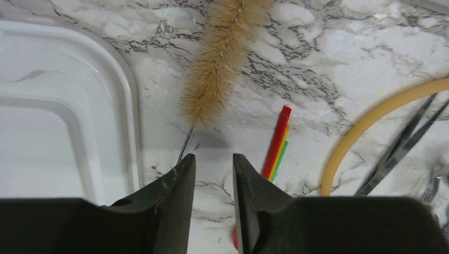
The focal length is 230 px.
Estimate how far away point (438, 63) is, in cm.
14.0
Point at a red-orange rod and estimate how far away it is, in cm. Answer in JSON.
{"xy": [278, 140], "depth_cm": 15.8}
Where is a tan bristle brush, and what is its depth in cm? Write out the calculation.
Location: (219, 58)
Endpoints: (199, 47), (241, 67)
Size in pixels = √((241 − 199)² + (67 − 47)²) = 47 px
True size ≈ 2.6 cm
Depth = focal length × true size / size in pixels = 230 × 2.6 / 47 = 12.7 cm
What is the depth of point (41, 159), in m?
0.14
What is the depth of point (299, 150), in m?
0.17
